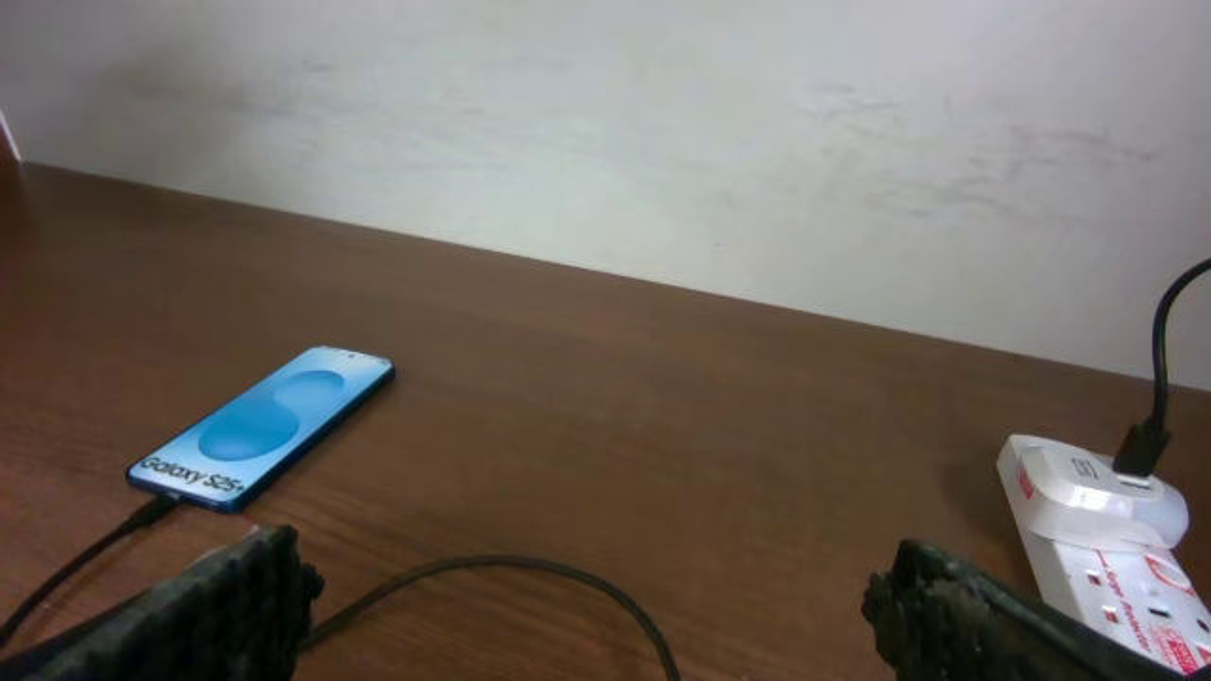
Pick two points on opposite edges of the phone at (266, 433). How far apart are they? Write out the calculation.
Physical size ≈ 15.8 cm
Edge pixels: (174, 495), (381, 358)
Apparent size = √((381 - 174)² + (495 - 358)²) = 248 px
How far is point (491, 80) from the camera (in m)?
0.609
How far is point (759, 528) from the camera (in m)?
0.347
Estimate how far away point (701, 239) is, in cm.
61.4
